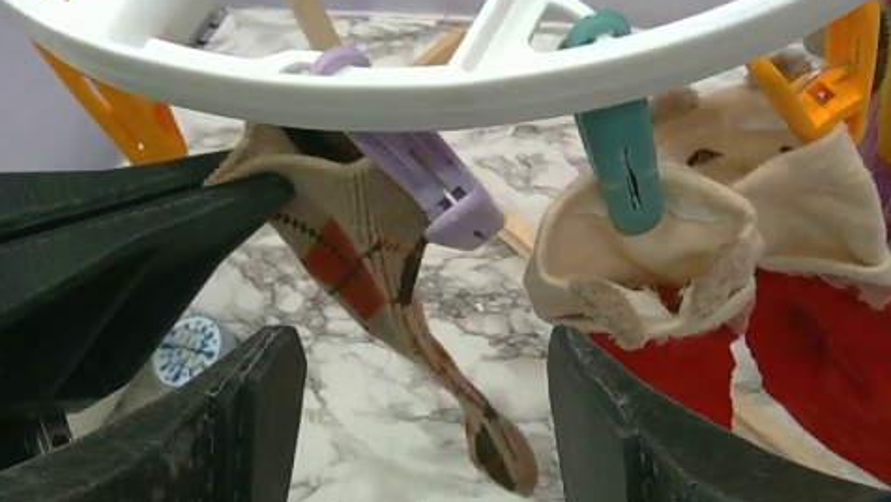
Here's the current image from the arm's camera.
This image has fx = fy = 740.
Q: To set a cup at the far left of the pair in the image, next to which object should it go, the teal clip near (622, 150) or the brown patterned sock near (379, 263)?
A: the brown patterned sock
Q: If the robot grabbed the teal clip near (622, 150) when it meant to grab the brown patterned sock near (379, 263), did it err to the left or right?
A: right
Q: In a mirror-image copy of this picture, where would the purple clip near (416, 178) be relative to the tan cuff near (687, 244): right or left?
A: right
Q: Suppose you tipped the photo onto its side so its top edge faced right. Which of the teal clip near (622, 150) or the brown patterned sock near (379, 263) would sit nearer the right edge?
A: the teal clip
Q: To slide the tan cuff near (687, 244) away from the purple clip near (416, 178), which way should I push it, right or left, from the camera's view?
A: right
